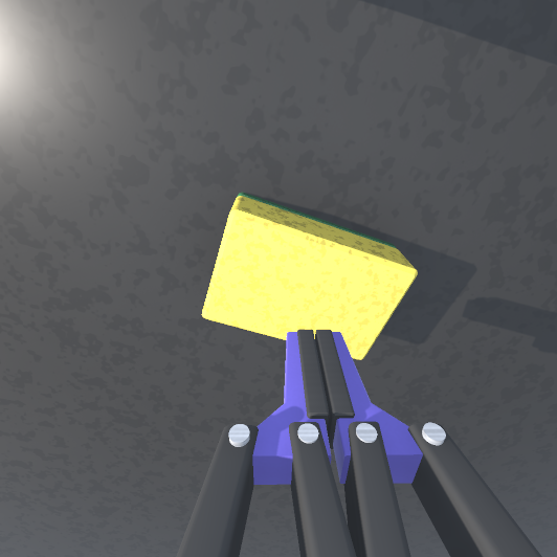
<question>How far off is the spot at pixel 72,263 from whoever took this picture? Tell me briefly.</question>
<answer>That's 0.169 m.</answer>
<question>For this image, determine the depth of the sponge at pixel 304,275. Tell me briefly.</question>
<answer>That's 0.136 m.</answer>
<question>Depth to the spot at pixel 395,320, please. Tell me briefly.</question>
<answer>About 0.190 m from the camera.</answer>
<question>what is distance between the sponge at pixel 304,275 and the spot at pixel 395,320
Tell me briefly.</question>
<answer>Somewhere around 0.085 m.</answer>
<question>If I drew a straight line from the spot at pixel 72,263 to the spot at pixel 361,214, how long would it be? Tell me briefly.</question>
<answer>About 0.158 m.</answer>
